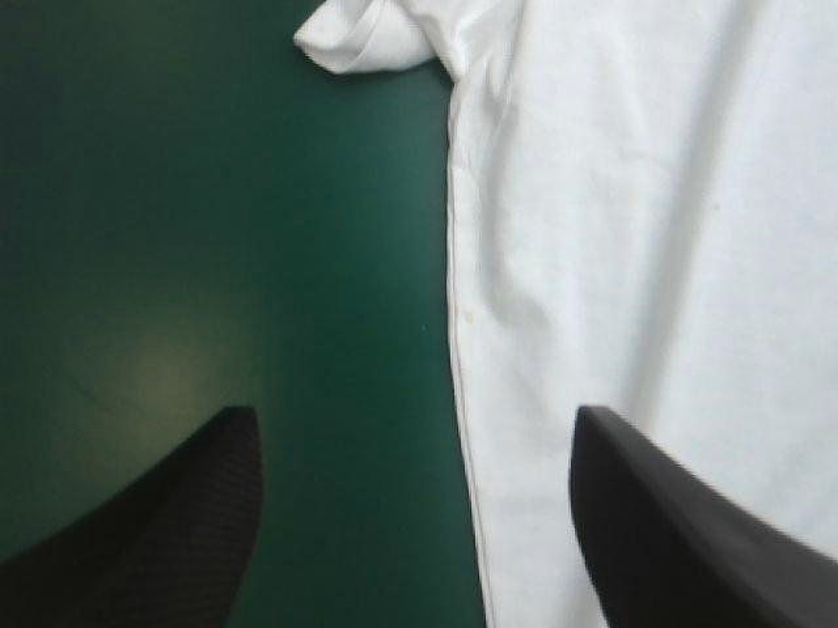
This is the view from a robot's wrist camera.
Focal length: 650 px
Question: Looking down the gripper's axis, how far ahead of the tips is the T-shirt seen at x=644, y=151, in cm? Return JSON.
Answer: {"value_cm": 18.7}

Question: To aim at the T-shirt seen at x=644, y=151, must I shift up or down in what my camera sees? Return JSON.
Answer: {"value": "up"}

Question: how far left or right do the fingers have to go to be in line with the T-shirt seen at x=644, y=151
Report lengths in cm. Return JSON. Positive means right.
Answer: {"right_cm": 10.2}

